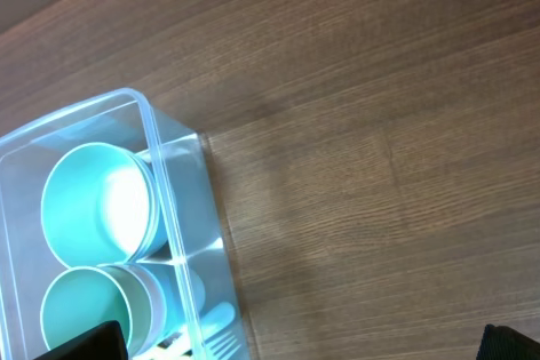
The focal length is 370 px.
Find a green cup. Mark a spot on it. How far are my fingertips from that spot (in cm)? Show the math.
Where the fingertips would meet: at (311, 340), depth ≈ 9.5 cm
Green cup: at (95, 295), depth ≈ 28.6 cm
Forward = object depth − fingertip depth = 28.6 − 9.5 = 19.1 cm
Right of the fingertips ≈ -16.8 cm
Down from the fingertips ≈ 3.6 cm
Straight-line distance = √(forward² + right² + down²) = √(19.1² + (-16.8)² + 3.6²) = 25.7 cm
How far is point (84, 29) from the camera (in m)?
0.426
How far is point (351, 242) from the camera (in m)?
0.336
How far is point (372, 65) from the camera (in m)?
0.340
